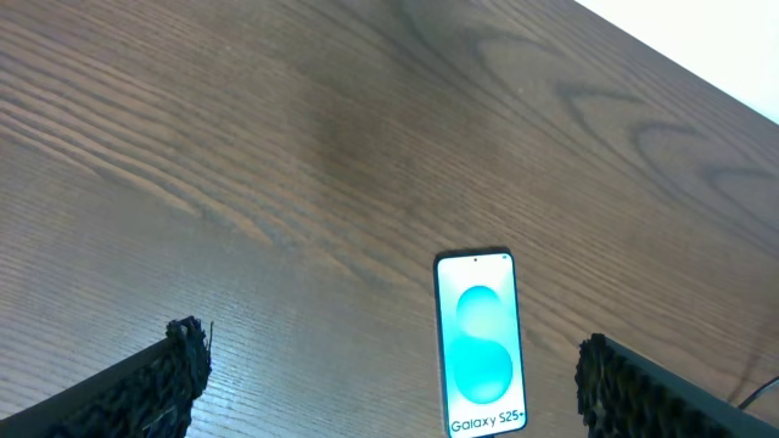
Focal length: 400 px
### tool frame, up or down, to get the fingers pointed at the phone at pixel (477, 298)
You'd move down.

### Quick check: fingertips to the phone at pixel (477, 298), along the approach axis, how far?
The phone at pixel (477, 298) is 8.4 in ahead.

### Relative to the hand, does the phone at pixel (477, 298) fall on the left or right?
The answer is right.

